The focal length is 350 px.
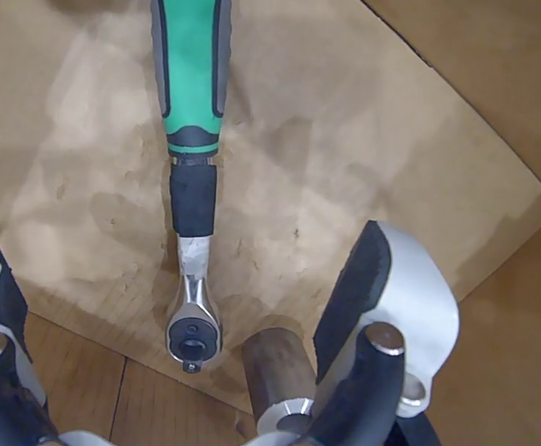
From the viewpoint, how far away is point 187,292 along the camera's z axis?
17.8 cm

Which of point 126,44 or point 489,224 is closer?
point 126,44

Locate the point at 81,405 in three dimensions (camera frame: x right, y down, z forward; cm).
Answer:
(-9.5, 9.5, 16.7)

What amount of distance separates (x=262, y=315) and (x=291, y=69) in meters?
0.139

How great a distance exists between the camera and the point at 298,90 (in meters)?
0.167

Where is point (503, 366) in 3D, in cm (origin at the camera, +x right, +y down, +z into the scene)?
(11.6, 7.3, 19.9)

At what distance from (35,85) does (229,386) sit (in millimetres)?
212

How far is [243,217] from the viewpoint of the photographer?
0.188m

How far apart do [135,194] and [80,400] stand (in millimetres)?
109

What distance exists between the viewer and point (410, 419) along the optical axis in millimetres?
89

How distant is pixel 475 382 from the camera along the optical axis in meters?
0.205

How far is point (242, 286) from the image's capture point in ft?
0.677

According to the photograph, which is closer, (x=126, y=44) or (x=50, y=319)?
(x=126, y=44)

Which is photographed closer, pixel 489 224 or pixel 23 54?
pixel 23 54

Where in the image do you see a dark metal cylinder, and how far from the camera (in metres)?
[273, 369], 0.197 metres

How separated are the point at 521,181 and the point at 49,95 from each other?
0.819 feet

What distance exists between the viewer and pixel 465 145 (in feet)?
0.654

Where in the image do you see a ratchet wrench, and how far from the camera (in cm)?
[189, 67], 13.0 cm

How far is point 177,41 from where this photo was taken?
125 millimetres
